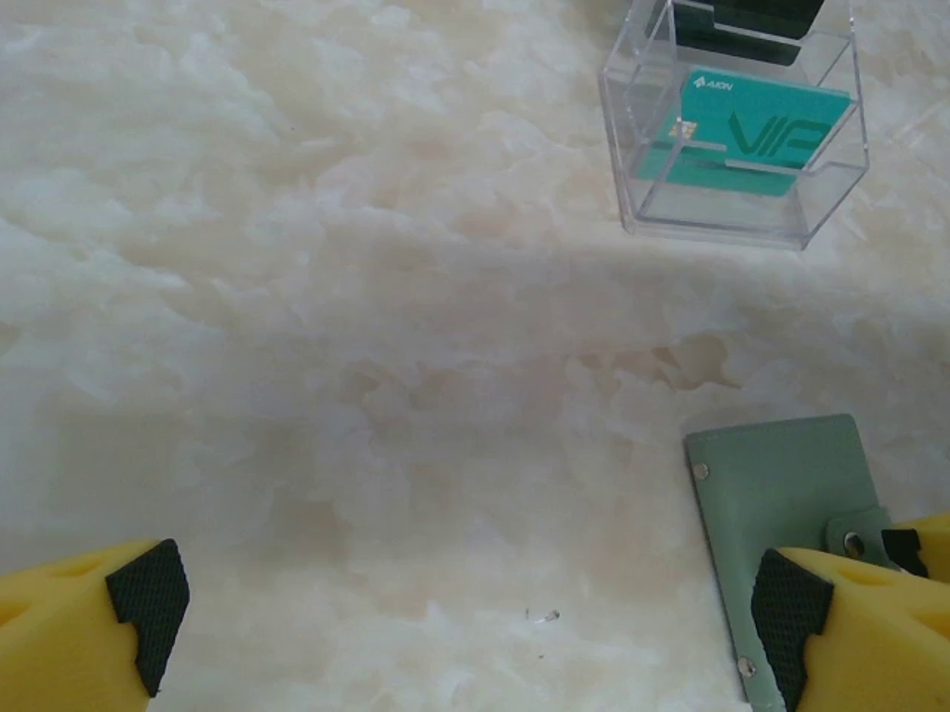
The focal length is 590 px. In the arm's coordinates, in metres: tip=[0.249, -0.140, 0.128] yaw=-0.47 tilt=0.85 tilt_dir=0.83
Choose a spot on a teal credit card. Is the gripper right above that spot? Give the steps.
Teal credit card: at (757, 137)
Going straight down, the gripper lands at: (369, 576)
Error right in the image: about 0.163 m
Error up in the image: about 0.193 m
Image right, in the arm's axes = (cos(yaw), sin(yaw)) = (cos(-0.47), sin(-0.47)) = (0.892, -0.453)
Image up, in the arm's axes = (-sin(yaw), cos(yaw)) = (0.453, 0.892)
Move = error right * image right + error up * image up = 0.163 * (0.892, -0.453) + 0.193 * (0.453, 0.892) = (0.233, 0.098) m
Target = tip + move = (0.249, -0.140) + (0.233, 0.098) = (0.482, -0.042) m
Distance to move = sqrt(0.233^2 + 0.098^2) = 0.253 m
Lined up (within 0.02 m)? 0.253 >= 0.02, so no
